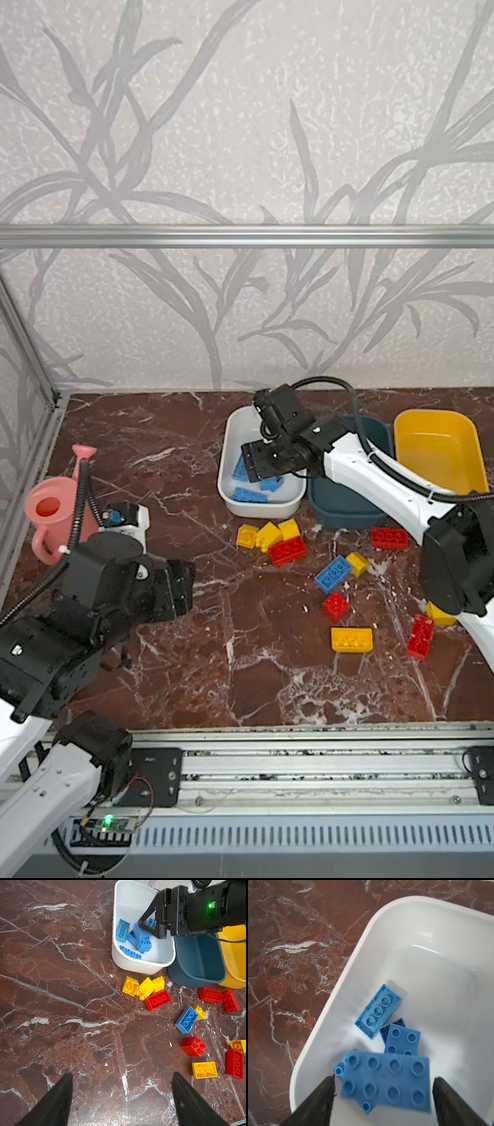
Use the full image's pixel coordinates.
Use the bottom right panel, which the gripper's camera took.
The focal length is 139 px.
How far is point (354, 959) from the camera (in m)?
0.144
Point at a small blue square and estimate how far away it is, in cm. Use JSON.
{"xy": [403, 1041], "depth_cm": 13.9}
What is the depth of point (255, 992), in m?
0.239
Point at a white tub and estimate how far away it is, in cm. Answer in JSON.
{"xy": [424, 903], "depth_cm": 14.2}
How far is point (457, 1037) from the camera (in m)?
0.170
